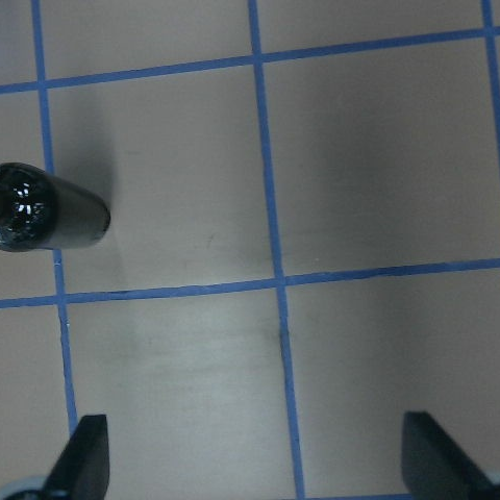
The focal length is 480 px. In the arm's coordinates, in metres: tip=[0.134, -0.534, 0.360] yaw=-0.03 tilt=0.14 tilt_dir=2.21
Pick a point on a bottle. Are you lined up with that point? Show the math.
Bottle: at (22, 208)
Going straight down, the gripper lands at: (255, 306)
Offset right in the image ≈ -0.171 m
Offset up in the image ≈ 0.091 m
Image right, in the arm's axes = (cos(yaw), sin(yaw)) = (cos(-0.03), sin(-0.03)) = (1.000, -0.030)
Image up, in the arm's axes = (-sin(yaw), cos(yaw)) = (0.030, 1.000)
Move = offset right × image right + offset up × image up = -0.171 × (1.000, -0.030) + 0.091 × (0.030, 1.000) = (-0.168, 0.096) m
Goal = tip + move = (0.134, -0.534) + (-0.168, 0.096) = (-0.034, -0.438) m
Length of the move = √((-0.168)² + 0.096²) = 0.193 m
Lined up (within 0.02 m)? 0.193 ≥ 0.02, so no
